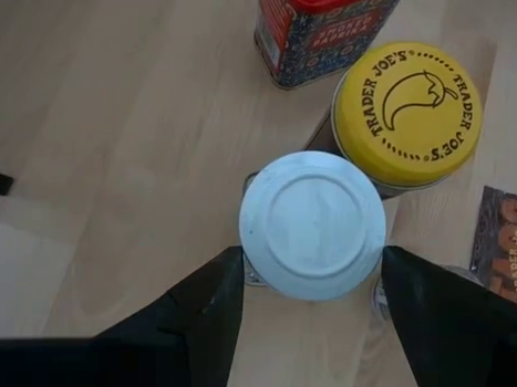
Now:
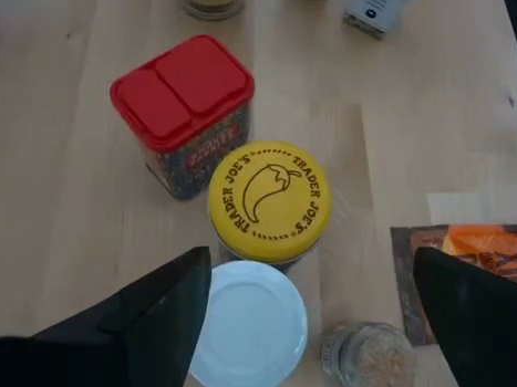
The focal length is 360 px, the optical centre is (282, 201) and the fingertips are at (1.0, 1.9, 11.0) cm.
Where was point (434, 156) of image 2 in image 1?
out of view
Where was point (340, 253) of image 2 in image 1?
[425, 196]
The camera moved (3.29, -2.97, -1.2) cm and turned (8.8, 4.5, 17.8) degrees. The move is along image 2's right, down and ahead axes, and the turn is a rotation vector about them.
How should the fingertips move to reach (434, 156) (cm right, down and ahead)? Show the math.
Same point in image 1: out of view, so can't triangulate
Depth ≈ 28.1 cm
Right of the camera = (x − centre x) × depth ÷ focal length = (434 − 282) × 28.1 ÷ 360 = 11.9 cm
Down from the camera = (y − centre y) × depth ÷ focal length = (156 − 201) × 28.1 ÷ 360 = -3.5 cm
From the fingertips = (right, down, depth) − fingertips = (11.9, -3.5, 28.1) − (1.0, 1.9, 11.0) = (10.9, -5.4, 17.1) cm
Is that point where the fingertips would close? no
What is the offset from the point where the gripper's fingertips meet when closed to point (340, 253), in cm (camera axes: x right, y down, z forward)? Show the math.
Same point in image 1: (425, 196)
Lens distortion: small
Without the rotation = (425, 196) rotated by (-8.8, -4.5, -17.8) degrees = (394, 212)
Disparity in x = 394 − 340 = 54 px
Pixels from centre = 394 − 282 = 112 px
Depth = (focal length × move right − pixels from centre × move ahead) ÷ disparity = (360 × 3.29 − 112 × (-1.2)) ÷ 54 = (1184.4 − (-134.4)) ÷ 54 = 1318.8 ÷ 54 = 24.4 cm
Right of the camera = (x − centre x) × depth ÷ focal length = (340 − 282) × 24.4 ÷ 360 = 3.9 cm
Down from the camera = (y − centre y) × depth ÷ focal length = (253 − 201) × 24.4 ÷ 360 = 3.5 cm
From the fingertips = (right, down, depth) − fingertips = (3.9, 3.5, 24.4) − (1.0, 1.9, 11.0) = (2.9, 1.6, 13.4) cm
Is that point where the fingertips would close? no
